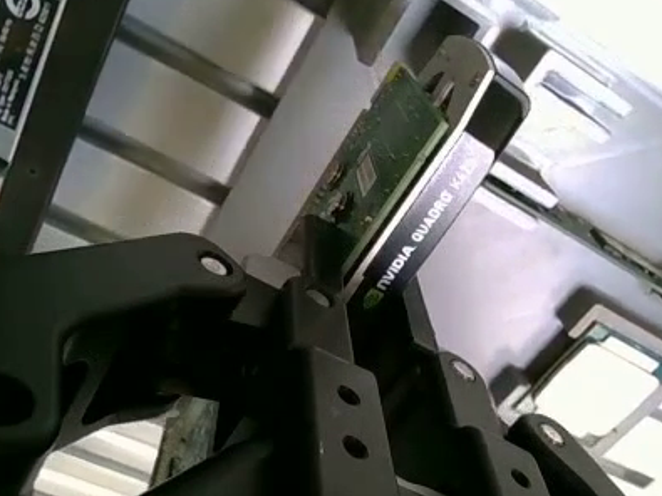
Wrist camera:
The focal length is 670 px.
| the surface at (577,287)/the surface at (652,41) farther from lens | The surface at (577,287) |
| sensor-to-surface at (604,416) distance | 28.2 cm |
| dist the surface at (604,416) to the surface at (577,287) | 6.2 cm |
